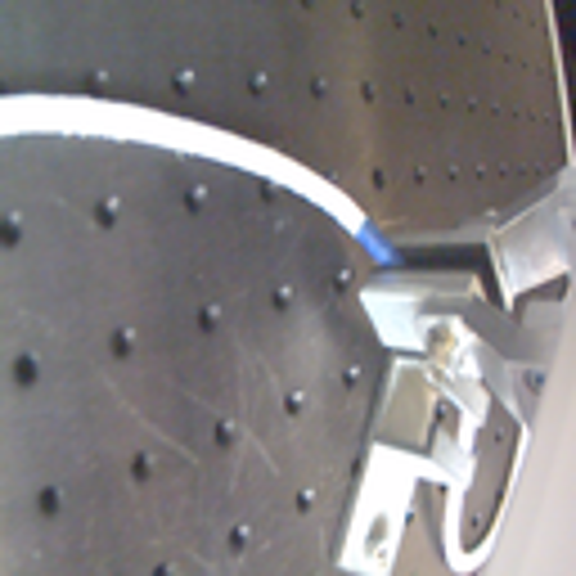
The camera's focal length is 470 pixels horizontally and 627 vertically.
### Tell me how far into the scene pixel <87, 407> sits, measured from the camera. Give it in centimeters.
9.8 centimeters or so.

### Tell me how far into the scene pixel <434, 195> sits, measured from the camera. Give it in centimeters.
17.2 centimeters or so.

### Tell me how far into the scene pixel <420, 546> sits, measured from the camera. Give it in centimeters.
16.4 centimeters or so.

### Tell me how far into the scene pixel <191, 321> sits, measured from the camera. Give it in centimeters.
11.3 centimeters or so.

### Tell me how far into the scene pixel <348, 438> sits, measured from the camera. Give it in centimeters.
14.3 centimeters or so.

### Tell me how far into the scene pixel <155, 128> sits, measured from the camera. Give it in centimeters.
9.9 centimeters or so.

